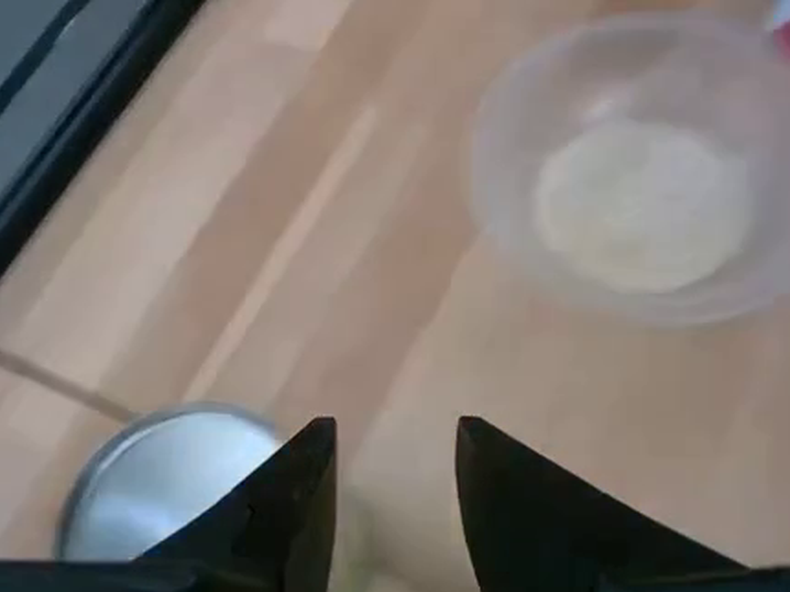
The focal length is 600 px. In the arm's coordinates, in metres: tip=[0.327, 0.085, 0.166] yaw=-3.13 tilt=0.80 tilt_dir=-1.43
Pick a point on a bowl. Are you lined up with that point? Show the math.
Bowl: at (690, 76)
Spot straight below the gripper: (416, 542)
Error right in the image ≈ 0.145 m
Error up in the image ≈ 0.205 m
Image right, in the arm's axes = (cos(yaw), sin(yaw)) = (cos(-3.13), sin(-3.13)) = (-1.000, -0.012)
Image up, in the arm's axes = (-sin(yaw), cos(yaw)) = (0.012, -1.000)
Move = error right × image right + error up × image up = 0.145 × (-1.000, -0.012) + 0.205 × (0.012, -1.000) = (-0.143, -0.207) m
Goal = tip + move = (0.327, 0.085) + (-0.143, -0.207) = (0.184, -0.122) m
Distance to move = √((-0.143)² + (-0.207)²) = 0.252 m
Lined up (within 0.02 m)? 0.252 ≥ 0.02, so no
